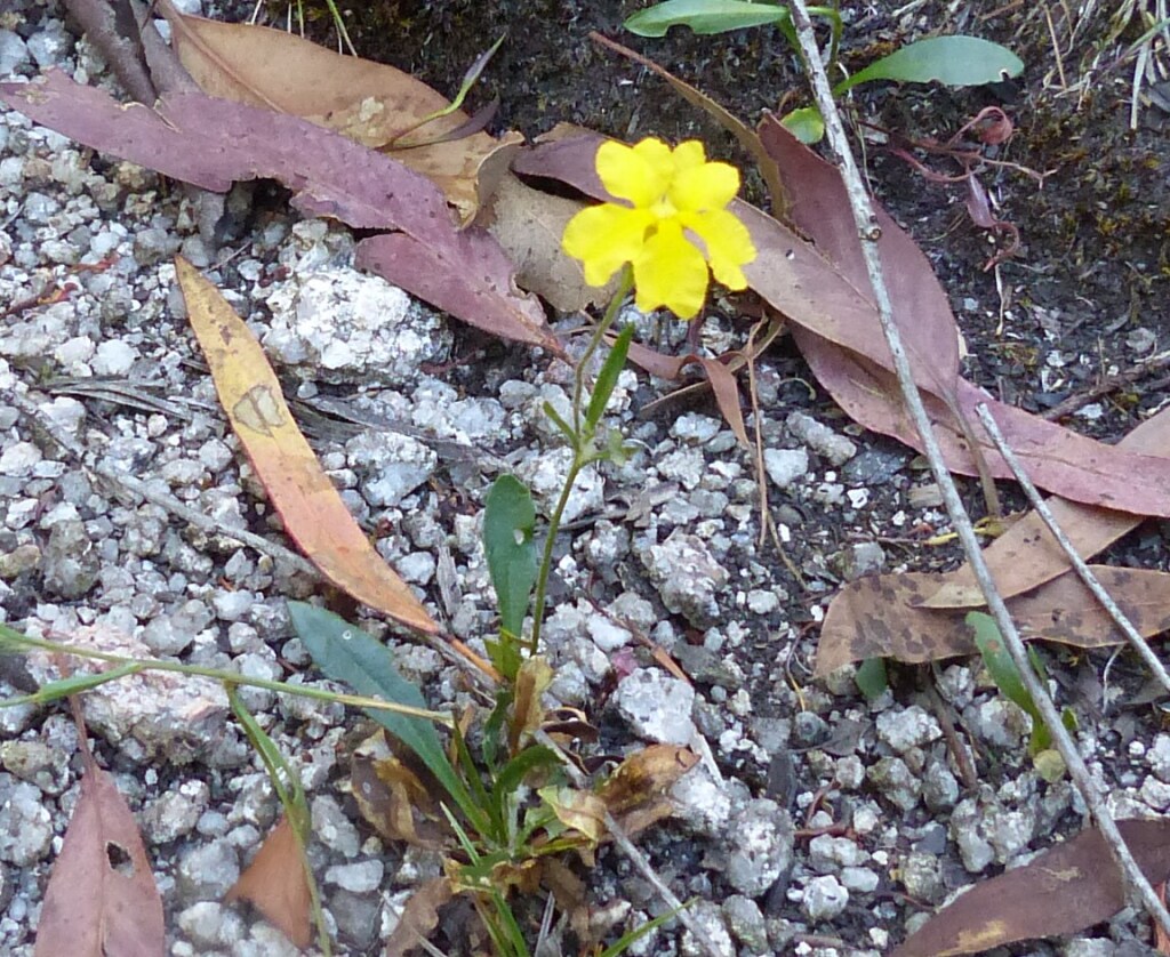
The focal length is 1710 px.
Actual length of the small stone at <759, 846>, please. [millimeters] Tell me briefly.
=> Roughly 15 mm at its longest.
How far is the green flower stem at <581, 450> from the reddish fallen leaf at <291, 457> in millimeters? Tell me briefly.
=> 72 mm or so.
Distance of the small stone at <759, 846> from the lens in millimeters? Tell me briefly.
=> About 257 mm.
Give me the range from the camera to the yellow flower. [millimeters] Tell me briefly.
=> About 228 mm from the camera.
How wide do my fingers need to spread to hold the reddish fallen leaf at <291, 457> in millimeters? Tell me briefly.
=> The reddish fallen leaf at <291, 457>: about 9 mm.
